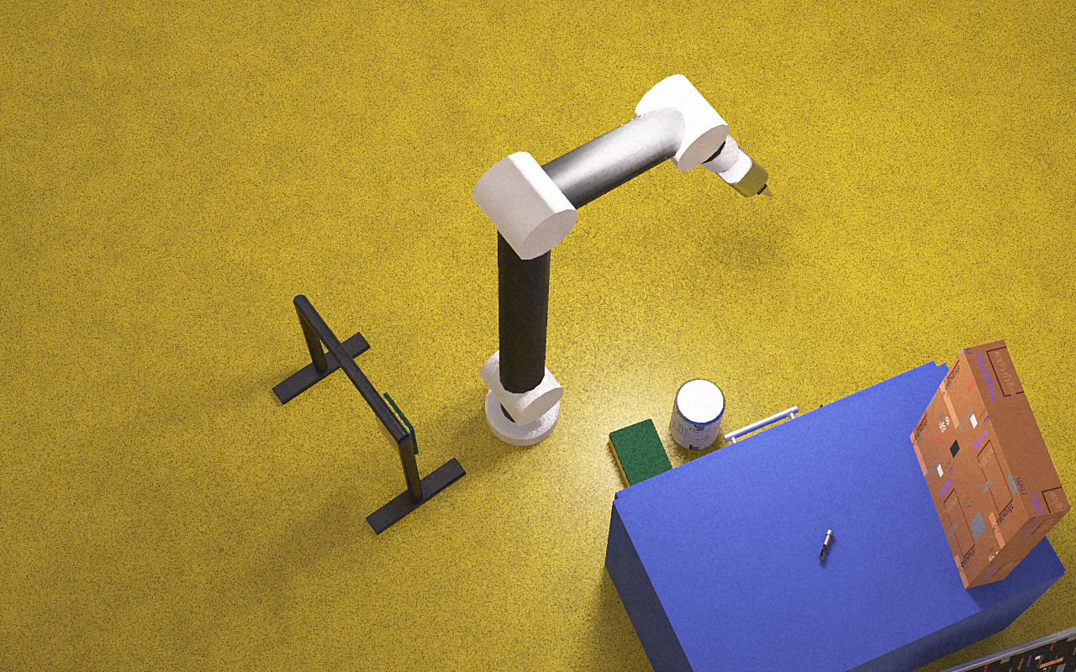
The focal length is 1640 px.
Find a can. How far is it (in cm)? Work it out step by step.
Position in the image: (697, 413)
Opposite edges: (673, 408), (721, 420)
Apparent span = sqrt((721 - 673)**2 + (420 - 408)**2) = 49 px
Real span ~ 7.1 cm
Distance from the camera = focal length * real span / apparent span = 1640 * 7.1 / 49 = 237.6 cm
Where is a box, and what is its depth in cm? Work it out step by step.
Position in the image: (987, 465)
Opposite edges: (951, 366), (1021, 559)
Apparent span = sqrt((1021 - 951)**2 + (559 - 366)**2) = 205 px
Real span ~ 24.9 cm
Distance from the camera = focal length * real span / apparent span = 1640 * 24.9 / 205 = 199.2 cm
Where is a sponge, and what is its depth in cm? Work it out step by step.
Position in the image: (639, 452)
Opposite edges: (617, 460), (661, 442)
Apparent span = sqrt((661 - 617)**2 + (460 - 442)**2) = 48 px
Real span ~ 7.0 cm
Distance from the camera = focal length * real span / apparent span = 1640 * 7.0 / 48 = 239.2 cm
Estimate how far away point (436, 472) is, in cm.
243.2
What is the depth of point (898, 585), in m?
2.070
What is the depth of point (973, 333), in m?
2.535
